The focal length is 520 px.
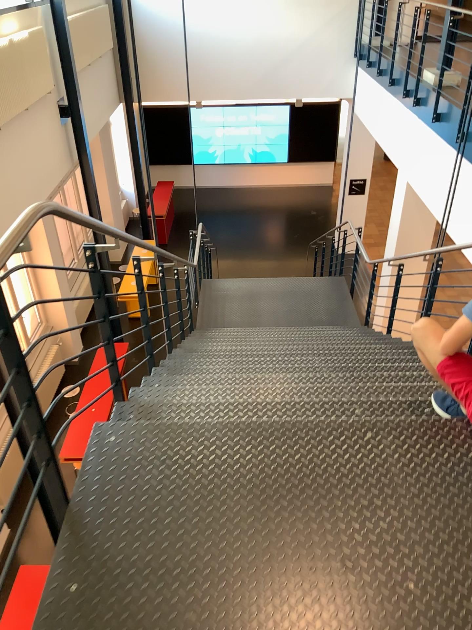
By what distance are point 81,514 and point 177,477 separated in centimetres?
34

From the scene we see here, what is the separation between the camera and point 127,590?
1511 mm

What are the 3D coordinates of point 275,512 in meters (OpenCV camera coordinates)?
(0.13, 0.67, 1.72)

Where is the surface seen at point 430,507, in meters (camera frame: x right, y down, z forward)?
(0.65, 0.66, 1.73)

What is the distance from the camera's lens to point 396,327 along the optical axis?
190 inches

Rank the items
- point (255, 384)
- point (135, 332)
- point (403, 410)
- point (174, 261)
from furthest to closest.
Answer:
point (174, 261) > point (135, 332) > point (255, 384) > point (403, 410)

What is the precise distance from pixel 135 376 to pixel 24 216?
1.90 m

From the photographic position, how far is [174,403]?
2354 mm

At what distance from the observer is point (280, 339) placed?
4801 millimetres

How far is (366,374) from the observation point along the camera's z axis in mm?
3154

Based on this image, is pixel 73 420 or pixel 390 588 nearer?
pixel 390 588

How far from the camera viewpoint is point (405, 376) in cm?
303

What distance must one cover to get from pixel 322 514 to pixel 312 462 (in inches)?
8.3

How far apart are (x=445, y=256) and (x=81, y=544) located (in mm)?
3641

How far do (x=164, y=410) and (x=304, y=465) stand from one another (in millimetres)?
646

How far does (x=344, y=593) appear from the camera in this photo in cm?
150

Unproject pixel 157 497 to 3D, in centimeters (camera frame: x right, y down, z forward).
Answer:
(-26, 64, 177)

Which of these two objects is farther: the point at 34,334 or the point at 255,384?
the point at 255,384

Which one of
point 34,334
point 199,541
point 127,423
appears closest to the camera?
point 199,541

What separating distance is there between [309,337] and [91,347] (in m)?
2.85

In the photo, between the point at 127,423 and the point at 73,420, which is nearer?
the point at 73,420

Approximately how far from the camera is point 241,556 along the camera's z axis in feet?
5.24

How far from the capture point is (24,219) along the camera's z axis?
135cm
